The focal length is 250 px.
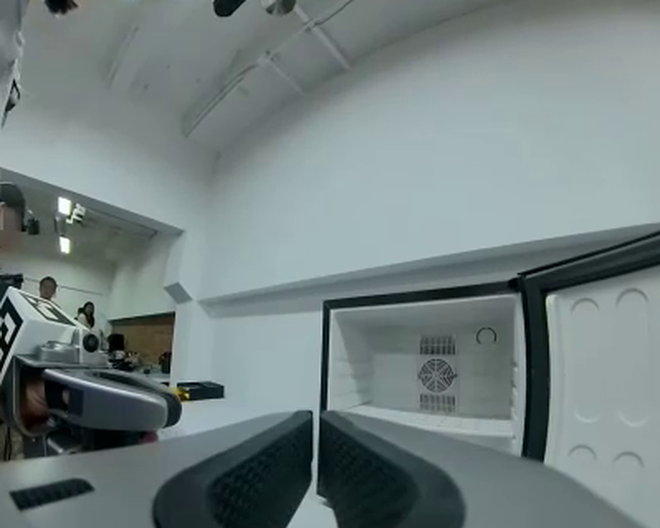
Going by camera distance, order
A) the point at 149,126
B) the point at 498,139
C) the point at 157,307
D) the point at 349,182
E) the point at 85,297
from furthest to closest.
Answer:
the point at 85,297 → the point at 157,307 → the point at 149,126 → the point at 349,182 → the point at 498,139

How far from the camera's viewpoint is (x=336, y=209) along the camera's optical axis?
1409mm

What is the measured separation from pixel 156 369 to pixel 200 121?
105.95 inches

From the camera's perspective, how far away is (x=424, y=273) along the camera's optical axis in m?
1.12

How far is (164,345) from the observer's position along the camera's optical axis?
2619 mm

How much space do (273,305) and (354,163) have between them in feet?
3.45

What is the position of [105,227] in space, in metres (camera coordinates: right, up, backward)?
(-4.761, 0.910, -4.175)

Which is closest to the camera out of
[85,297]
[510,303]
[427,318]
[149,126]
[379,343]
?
[510,303]

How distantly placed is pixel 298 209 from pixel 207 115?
1648 mm

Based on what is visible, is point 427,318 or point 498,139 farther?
point 498,139

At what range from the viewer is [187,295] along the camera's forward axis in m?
2.10

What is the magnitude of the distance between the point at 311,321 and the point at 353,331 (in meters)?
0.84

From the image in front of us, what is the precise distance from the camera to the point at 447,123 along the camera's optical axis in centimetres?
114.6

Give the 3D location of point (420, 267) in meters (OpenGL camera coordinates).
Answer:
(0.414, -0.011, -1.110)

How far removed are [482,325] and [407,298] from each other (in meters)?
0.25

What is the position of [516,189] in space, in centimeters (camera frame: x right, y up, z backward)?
(76.3, 31.8, -89.4)

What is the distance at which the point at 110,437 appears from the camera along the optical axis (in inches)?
4.65

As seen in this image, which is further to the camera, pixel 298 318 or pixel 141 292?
pixel 141 292

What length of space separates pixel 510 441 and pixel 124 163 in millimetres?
2963

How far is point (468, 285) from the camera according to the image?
1.372 ft

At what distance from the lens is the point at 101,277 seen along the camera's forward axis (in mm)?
4407

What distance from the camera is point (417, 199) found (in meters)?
1.14

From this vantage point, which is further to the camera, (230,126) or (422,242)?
(230,126)
